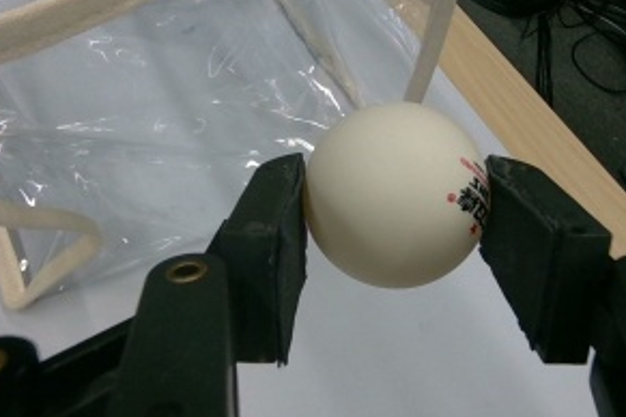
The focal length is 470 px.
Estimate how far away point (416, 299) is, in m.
0.29
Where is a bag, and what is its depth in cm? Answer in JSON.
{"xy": [121, 72], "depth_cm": 32.8}
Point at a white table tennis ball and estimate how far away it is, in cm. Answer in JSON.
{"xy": [396, 196], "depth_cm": 8.0}
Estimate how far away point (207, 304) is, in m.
0.06
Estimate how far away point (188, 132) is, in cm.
31.4
